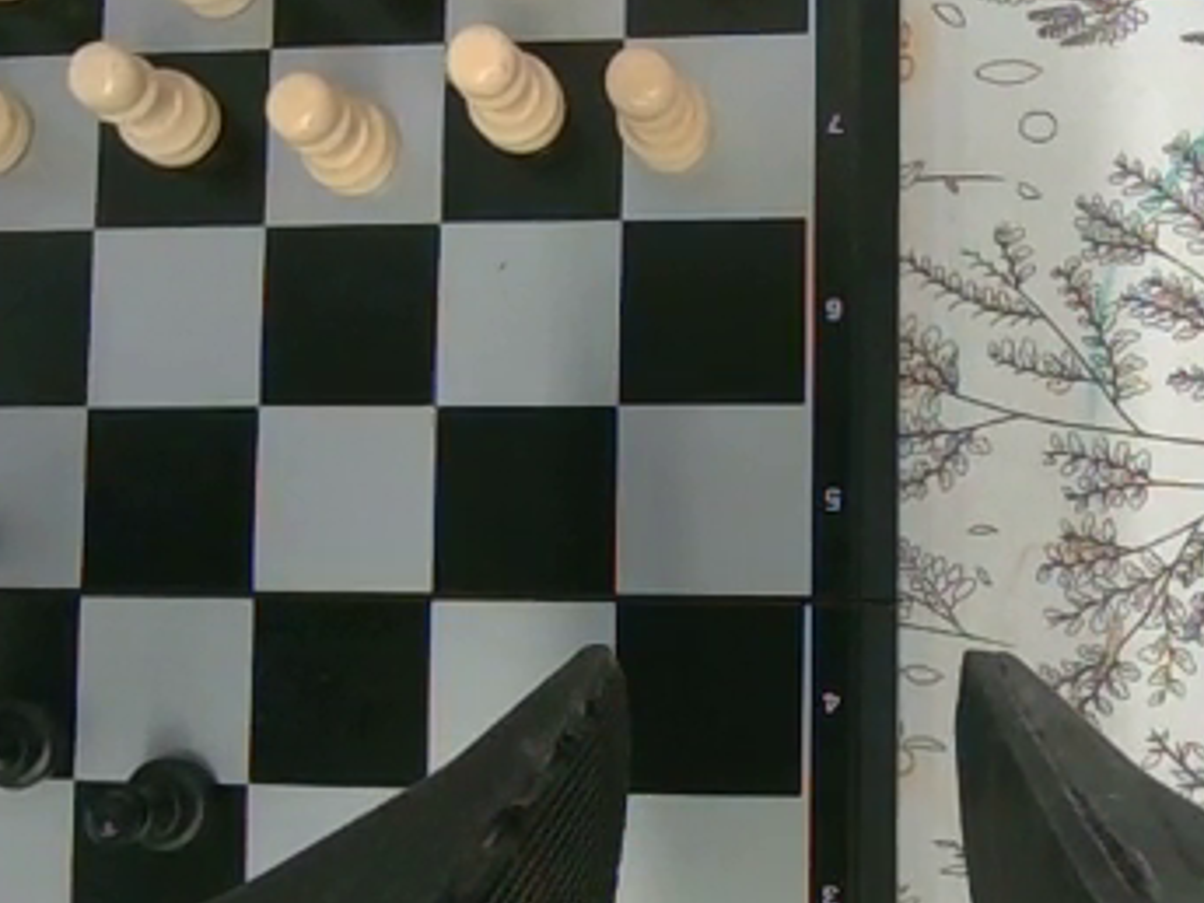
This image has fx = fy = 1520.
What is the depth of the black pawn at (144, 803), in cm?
25.3
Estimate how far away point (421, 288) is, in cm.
26.0
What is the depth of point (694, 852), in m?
0.250
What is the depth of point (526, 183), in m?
0.260
